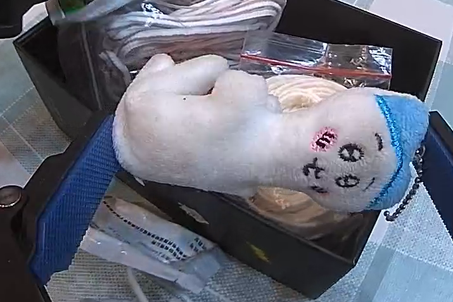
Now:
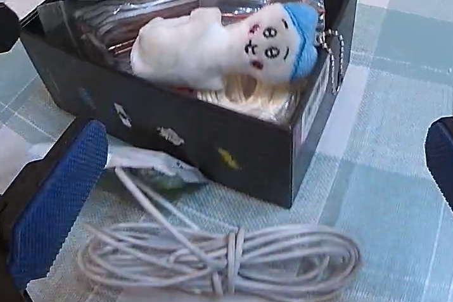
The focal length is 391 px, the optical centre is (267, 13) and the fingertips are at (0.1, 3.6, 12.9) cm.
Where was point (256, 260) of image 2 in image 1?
out of view
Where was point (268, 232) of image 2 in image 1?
out of view
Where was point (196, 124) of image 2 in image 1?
[226, 217]
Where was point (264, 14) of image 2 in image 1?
[345, 115]
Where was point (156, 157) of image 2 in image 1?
[172, 230]
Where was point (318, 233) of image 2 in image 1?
out of view
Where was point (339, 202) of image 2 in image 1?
[371, 293]
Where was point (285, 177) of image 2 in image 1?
[326, 285]
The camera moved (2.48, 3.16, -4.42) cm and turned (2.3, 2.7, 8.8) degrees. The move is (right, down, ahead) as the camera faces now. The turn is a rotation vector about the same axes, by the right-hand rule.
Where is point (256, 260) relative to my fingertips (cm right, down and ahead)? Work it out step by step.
Match in image 1: out of view, so can't triangulate
Depth ≈ 14.0 cm
Right of the camera ≈ -0.5 cm
Down from the camera ≈ 10.4 cm
Offset = (right, down, depth) - fingertips = (-0.5, 10.4, 14.0) - (0.1, 3.6, 12.9) = (-0.6, 6.8, 1.1) cm
Between the fingers? no
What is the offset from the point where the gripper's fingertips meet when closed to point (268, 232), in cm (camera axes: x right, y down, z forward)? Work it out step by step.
Match in image 1: out of view, so can't triangulate
Depth ≈ 14.6 cm
Right of the camera ≈ 0.0 cm
Down from the camera ≈ 9.2 cm
Offset = (right, down, depth) - fingertips = (0.0, 9.2, 14.6) - (0.1, 3.6, 12.9) = (-0.1, 5.6, 1.7) cm
Between the fingers? no
